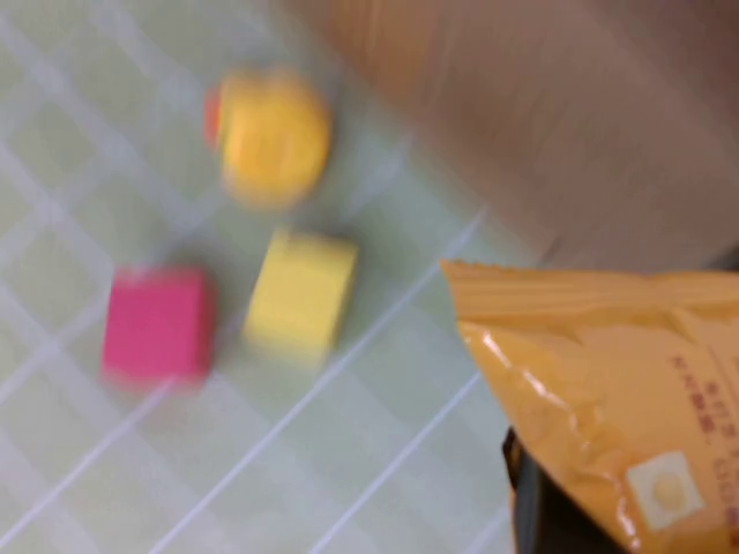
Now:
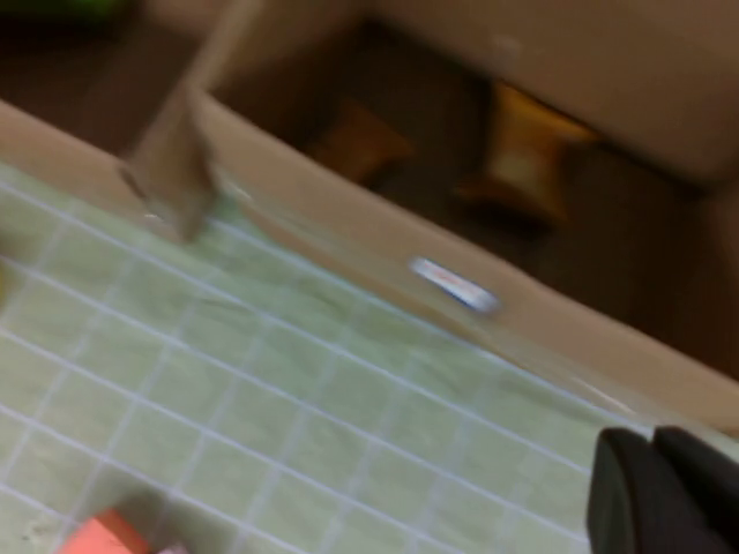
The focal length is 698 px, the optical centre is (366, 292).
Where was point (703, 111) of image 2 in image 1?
out of view
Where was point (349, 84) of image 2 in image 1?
out of view
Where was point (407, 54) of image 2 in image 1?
out of view
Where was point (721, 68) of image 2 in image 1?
out of view
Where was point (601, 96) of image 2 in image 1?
out of view
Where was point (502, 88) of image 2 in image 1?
out of view
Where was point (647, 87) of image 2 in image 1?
out of view
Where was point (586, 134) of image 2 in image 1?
out of view
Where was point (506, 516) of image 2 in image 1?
out of view
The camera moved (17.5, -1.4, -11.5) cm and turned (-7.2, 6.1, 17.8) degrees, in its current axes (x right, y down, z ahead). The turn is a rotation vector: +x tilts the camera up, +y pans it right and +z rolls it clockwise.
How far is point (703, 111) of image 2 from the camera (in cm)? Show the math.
In image 1: out of view, so can't triangulate
Depth ≈ 40.7 cm
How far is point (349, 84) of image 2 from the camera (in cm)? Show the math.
In image 1: out of view, so can't triangulate
Depth ≈ 47.4 cm
